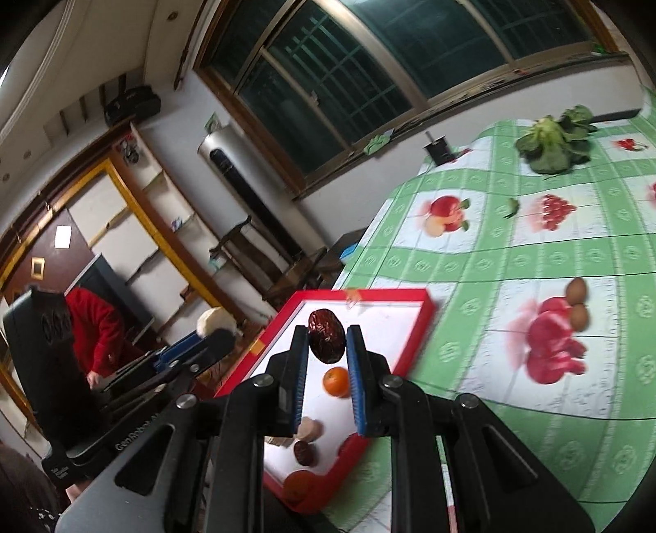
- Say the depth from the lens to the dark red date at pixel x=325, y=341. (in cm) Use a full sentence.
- The camera is 12 cm from the dark red date at pixel x=325, y=341.
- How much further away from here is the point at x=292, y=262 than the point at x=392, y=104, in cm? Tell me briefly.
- Close to 68 cm.
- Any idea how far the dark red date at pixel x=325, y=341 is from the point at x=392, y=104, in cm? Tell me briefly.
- It's about 168 cm.
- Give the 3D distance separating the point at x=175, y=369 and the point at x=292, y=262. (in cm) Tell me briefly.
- Around 189 cm.
